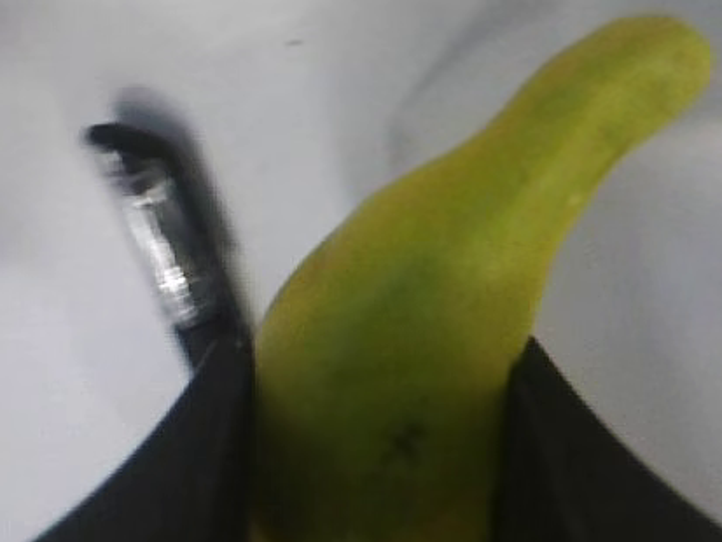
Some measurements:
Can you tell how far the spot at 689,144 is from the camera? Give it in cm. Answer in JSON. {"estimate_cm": 12.5}
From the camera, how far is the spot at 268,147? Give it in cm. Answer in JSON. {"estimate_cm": 14.1}
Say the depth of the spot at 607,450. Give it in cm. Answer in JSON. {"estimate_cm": 8.8}
